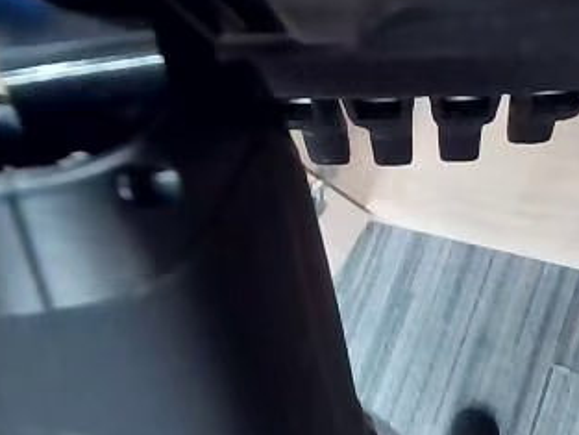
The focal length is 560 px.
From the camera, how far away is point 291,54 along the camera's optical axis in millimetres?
67

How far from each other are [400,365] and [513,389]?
16.2 centimetres

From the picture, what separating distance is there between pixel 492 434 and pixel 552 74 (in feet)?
2.051

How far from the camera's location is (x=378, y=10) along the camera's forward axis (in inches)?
2.14

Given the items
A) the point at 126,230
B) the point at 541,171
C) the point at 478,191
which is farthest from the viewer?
the point at 478,191

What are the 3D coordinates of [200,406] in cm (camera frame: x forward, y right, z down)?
(5.9, -0.9, 1.9)

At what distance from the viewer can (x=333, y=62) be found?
0.069 meters

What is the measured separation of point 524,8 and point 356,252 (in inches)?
31.51

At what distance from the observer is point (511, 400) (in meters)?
0.602

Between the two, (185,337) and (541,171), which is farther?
(541,171)

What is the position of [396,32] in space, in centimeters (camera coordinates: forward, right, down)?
(5.9, 1.2, -2.0)

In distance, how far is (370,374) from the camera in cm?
75.0

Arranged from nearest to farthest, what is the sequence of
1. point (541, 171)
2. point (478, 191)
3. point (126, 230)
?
point (126, 230), point (541, 171), point (478, 191)

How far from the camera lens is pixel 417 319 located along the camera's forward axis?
73.0cm

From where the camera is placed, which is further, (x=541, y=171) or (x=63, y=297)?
(x=541, y=171)

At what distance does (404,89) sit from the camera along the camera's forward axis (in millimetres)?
79

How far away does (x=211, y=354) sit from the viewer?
58 millimetres

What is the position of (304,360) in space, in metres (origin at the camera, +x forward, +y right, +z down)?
(0.066, 0.002, 0.017)

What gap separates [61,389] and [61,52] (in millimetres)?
31

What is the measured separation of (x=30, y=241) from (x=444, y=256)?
0.723 metres

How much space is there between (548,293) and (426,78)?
62.0cm

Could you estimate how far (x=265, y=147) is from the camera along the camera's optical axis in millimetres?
65

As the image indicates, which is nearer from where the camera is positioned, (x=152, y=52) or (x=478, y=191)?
(x=152, y=52)
